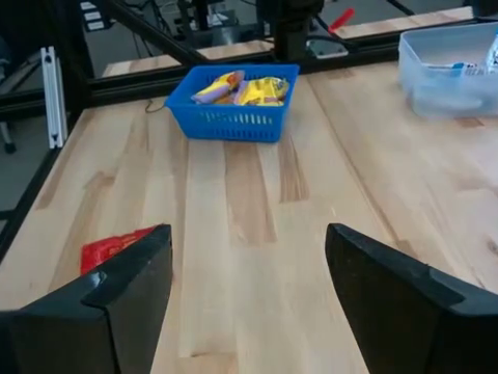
[request] In this frame rotated by 180 degrees, is the crinkled yellow packet located at (261, 91) to the right or left of the red packet located at (98, 250)?
[reply] Left.
[request] As a diptych made by cutting this image in two, which panel shows the red packet located at (98, 250), left or right?
[reply] Left.
